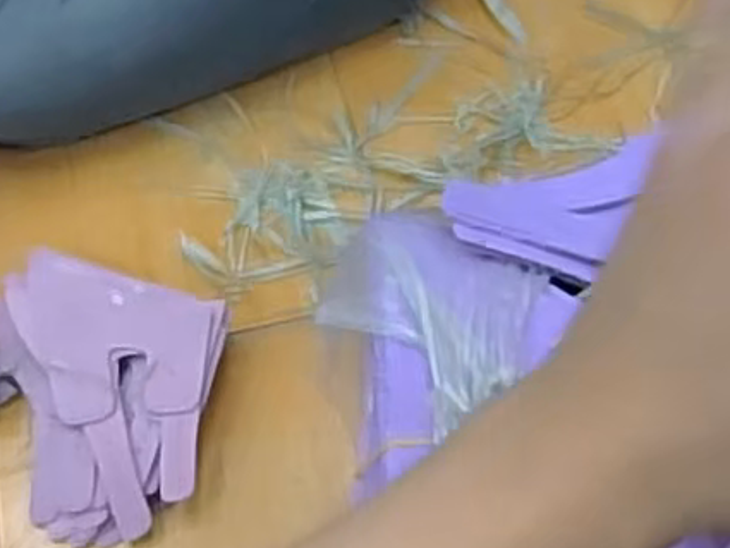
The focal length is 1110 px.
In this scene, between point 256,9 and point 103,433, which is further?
point 256,9

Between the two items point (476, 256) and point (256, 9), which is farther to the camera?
point (256, 9)

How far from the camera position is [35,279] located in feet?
2.713

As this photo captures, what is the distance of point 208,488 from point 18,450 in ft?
0.461

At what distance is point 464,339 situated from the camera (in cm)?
41.7

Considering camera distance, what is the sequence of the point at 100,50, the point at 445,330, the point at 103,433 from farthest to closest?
the point at 100,50 > the point at 103,433 > the point at 445,330

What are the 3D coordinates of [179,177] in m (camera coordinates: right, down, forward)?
(-0.158, -0.082, 0.940)

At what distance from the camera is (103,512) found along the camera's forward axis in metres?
0.760

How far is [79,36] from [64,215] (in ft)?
0.528

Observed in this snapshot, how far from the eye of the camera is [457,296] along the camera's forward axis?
0.430 metres

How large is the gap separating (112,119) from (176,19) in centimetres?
11.5

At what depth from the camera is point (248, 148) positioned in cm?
94.4

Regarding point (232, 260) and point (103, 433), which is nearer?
point (103, 433)

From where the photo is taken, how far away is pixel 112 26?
33.98 inches

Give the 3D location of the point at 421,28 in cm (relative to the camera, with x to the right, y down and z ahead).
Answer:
(5.1, -22.3, 100.4)

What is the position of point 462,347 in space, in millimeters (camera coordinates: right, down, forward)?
(36, 27, 414)

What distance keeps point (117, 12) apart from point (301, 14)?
0.513 ft

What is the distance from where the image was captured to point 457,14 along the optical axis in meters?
1.006

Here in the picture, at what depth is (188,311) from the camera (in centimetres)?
80.6

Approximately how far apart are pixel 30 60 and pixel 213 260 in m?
0.208

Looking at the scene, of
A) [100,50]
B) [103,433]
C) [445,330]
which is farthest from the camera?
[100,50]

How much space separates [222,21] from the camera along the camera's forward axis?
0.904 metres

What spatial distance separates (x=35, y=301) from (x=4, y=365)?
5.4 cm
